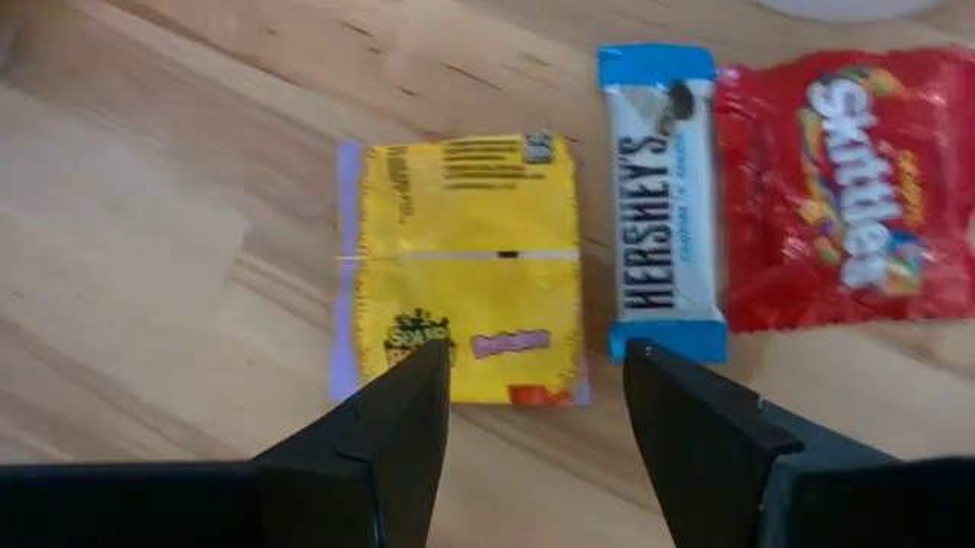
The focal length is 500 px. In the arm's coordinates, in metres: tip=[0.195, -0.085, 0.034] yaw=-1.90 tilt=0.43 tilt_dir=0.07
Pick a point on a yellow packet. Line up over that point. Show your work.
Yellow packet: at (465, 289)
Going straight down, the gripper lands at: (556, 340)
Offset right in the picture ≈ -0.028 m
Offset up in the picture ≈ 0.015 m
Picture right, in the arm's axes = (cos(yaw), sin(yaw)) = (cos(-1.90), sin(-1.90)) = (-0.323, -0.946)
Picture up, in the arm's axes = (-sin(yaw), cos(yaw)) = (0.946, -0.323)
Move = offset right × picture right + offset up × picture up = -0.028 × (-0.323, -0.946) + 0.015 × (0.946, -0.323) = (0.023, 0.022) m
New position = tip + move = (0.195, -0.085) + (0.023, 0.022) = (0.218, -0.063) m
Distance to move = √(0.023² + 0.022²) = 0.032 m
Lined up before moving (within 0.02 m)? 0.032 ≥ 0.02, so no
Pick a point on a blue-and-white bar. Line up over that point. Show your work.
Blue-and-white bar: at (663, 198)
Going straight down, the gripper lands at: (556, 340)
Offset right in the picture ≈ 0.031 m
Offset up in the picture ≈ 0.042 m
Picture right, in the arm's axes = (cos(yaw), sin(yaw)) = (cos(-1.90), sin(-1.90)) = (-0.323, -0.946)
Picture up, in the arm's axes = (-sin(yaw), cos(yaw)) = (0.946, -0.323)
Move = offset right × picture right + offset up × picture up = 0.031 × (-0.323, -0.946) + 0.042 × (0.946, -0.323) = (0.030, -0.043) m
New position = tip + move = (0.195, -0.085) + (0.030, -0.043) = (0.225, -0.128) m
Distance to move = √(0.030² + (-0.043)²) = 0.052 m
Lined up before moving (within 0.02 m)? 0.052 ≥ 0.02, so no
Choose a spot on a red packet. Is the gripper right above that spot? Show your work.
Red packet: at (838, 191)
Going straight down, the gripper lands at: (556, 340)
Offset right in the picture ≈ 0.078 m
Offset up in the picture ≈ 0.043 m
Picture right, in the arm's axes = (cos(yaw), sin(yaw)) = (cos(-1.90), sin(-1.90)) = (-0.323, -0.946)
Picture up, in the arm's axes = (-sin(yaw), cos(yaw)) = (0.946, -0.323)
Move = offset right × picture right + offset up × picture up = 0.078 × (-0.323, -0.946) + 0.043 × (0.946, -0.323) = (0.015, -0.088) m
New position = tip + move = (0.195, -0.085) + (0.015, -0.088) = (0.210, -0.173) m
Distance to move = √(0.015² + (-0.088)²) = 0.089 m
Lined up (within 0.02 m)? 0.089 ≥ 0.02, so no
